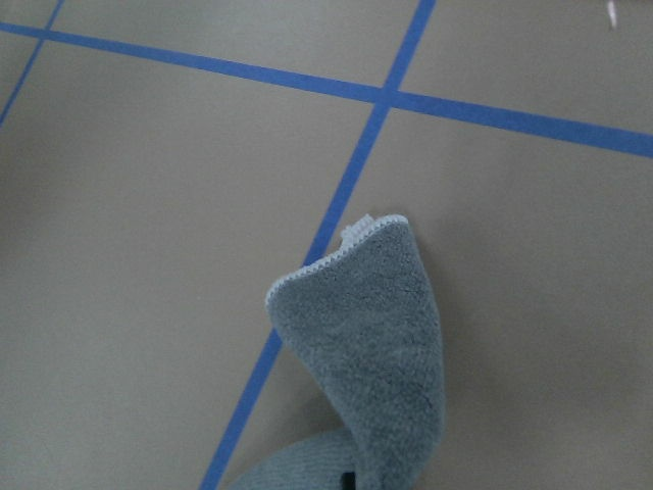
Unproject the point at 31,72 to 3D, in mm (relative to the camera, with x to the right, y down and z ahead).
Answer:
(-289, -166, 458)

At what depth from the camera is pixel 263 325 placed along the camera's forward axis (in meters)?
0.261

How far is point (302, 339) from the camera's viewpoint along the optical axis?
218 mm

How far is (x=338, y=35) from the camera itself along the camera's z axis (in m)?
0.291

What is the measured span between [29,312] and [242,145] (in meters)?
0.218

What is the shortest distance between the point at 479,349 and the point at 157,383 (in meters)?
0.190

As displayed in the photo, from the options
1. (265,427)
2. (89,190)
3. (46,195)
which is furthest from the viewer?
(46,195)

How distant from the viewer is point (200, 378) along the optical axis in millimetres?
272

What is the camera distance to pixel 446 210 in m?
0.230

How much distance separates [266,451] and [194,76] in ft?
0.850

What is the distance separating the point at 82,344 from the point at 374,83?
0.260 m

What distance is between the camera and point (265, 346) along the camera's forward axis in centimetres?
25.7

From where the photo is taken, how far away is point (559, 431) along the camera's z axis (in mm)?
186

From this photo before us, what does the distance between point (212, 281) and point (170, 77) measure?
171 mm

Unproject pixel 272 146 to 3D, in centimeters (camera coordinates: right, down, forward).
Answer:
(-3.4, -6.0, 29.2)

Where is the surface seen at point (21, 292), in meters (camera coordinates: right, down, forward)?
(-0.242, 0.039, 0.373)

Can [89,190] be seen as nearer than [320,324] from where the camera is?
No

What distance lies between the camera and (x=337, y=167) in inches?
10.47

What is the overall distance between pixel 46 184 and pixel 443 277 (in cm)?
34.5

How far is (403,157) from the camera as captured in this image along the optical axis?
24.9cm

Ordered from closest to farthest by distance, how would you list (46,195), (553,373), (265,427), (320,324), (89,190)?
(553,373)
(320,324)
(265,427)
(89,190)
(46,195)

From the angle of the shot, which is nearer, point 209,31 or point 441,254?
point 441,254

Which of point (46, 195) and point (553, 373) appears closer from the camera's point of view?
point (553, 373)
